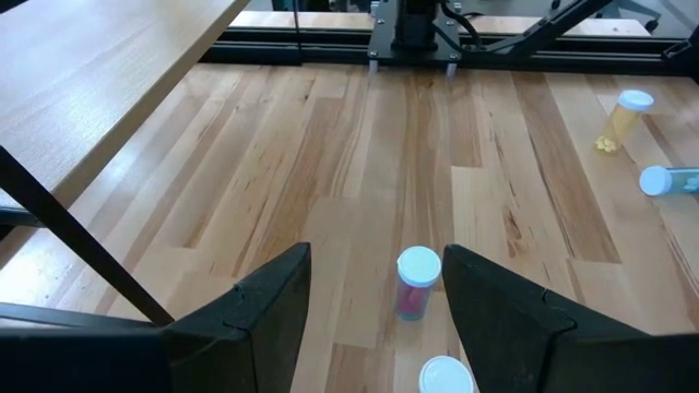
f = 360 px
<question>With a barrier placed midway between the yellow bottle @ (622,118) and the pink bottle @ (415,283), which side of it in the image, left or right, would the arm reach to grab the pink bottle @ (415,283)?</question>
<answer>left</answer>
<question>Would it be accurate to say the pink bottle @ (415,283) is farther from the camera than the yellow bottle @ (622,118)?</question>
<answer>no</answer>
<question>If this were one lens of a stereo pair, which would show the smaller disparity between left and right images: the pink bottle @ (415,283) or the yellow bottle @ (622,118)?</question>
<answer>the yellow bottle</answer>
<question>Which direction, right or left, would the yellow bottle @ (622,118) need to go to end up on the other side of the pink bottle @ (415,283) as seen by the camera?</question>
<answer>left</answer>
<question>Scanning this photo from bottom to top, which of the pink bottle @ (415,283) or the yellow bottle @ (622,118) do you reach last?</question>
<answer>the yellow bottle</answer>
